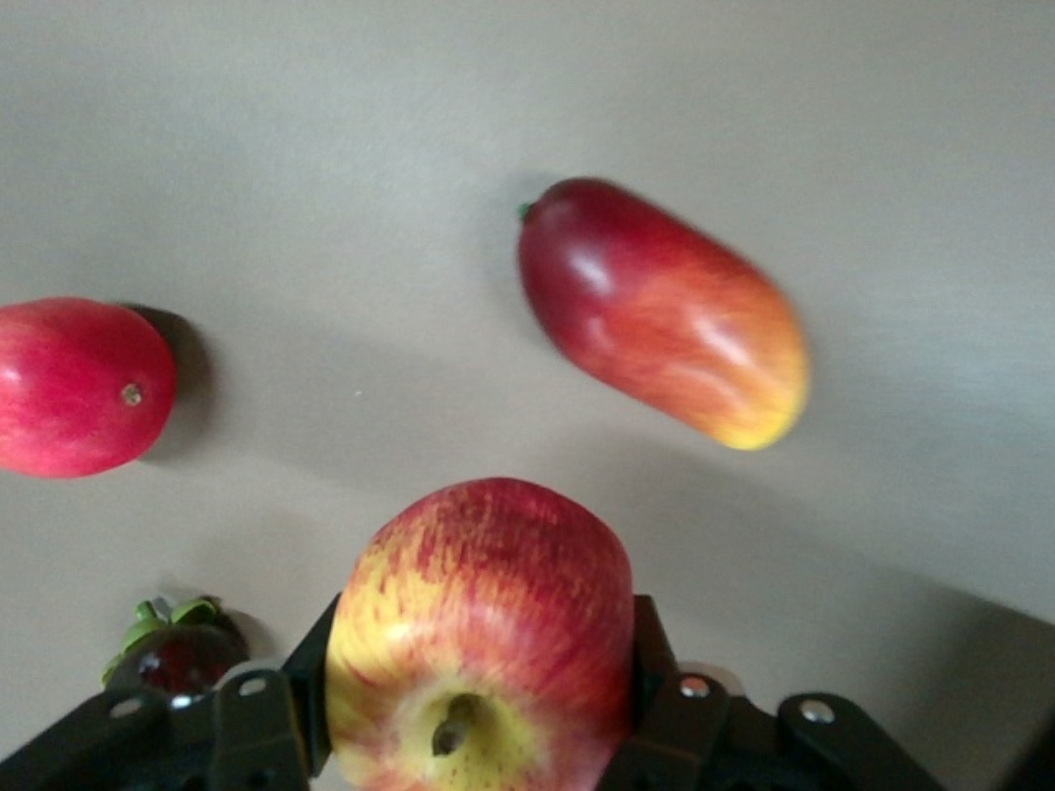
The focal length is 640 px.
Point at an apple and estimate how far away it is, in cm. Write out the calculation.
Location: (482, 646)
Edge pixels: (332, 634), (632, 634)
Size in pixels = 632 - 332 = 300 px
Real size: about 5.9 cm
Depth = focal length * real size / size in pixels = 640 * 5.9 / 300 = 12.6 cm
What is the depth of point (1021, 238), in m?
0.24
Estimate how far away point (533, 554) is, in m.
0.13
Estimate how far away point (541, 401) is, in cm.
27.6
